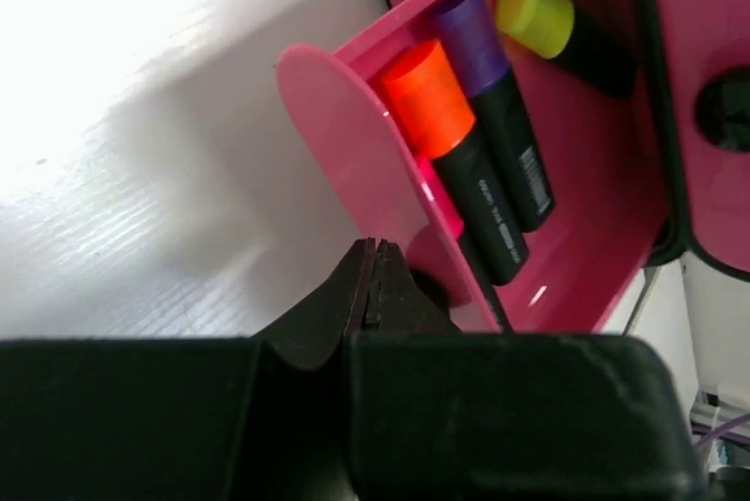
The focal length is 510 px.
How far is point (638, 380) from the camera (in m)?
0.032
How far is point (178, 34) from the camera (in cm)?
18.3
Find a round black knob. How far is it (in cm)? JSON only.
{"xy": [745, 109], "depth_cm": 17.0}
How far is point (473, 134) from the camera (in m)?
0.185
